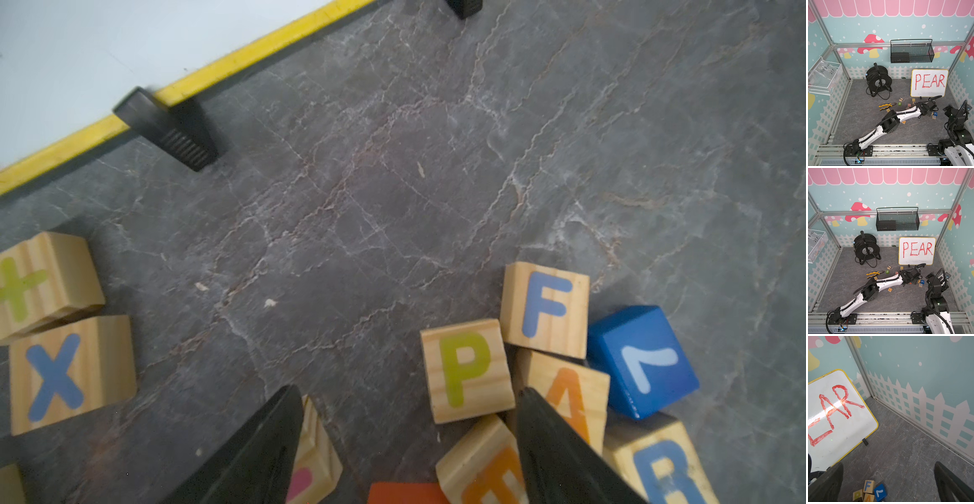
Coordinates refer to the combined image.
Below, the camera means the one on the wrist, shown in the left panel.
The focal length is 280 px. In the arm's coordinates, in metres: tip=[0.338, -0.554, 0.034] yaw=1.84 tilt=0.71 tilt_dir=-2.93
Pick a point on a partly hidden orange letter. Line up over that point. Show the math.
Partly hidden orange letter: pixel (482, 469)
Spot straight below the gripper: (404, 389)
Offset right in the image ≈ 0.026 m
Offset up in the image ≈ -0.021 m
Image right, in the arm's axes = (cos(yaw), sin(yaw)) = (cos(1.84), sin(1.84)) = (-0.266, 0.964)
Image up, in the arm's axes = (-sin(yaw), cos(yaw)) = (-0.964, -0.266)
Move = offset right × image right + offset up × image up = 0.026 × (-0.266, 0.964) + (-0.021) × (-0.964, -0.266) = (0.013, 0.031) m
Goal = tip + move = (0.338, -0.554) + (0.013, 0.031) = (0.351, -0.523) m
Length of the move = √(0.013² + 0.031²) = 0.034 m
Lined up to begin with (within 0.02 m)? 0.034 ≥ 0.02, so no
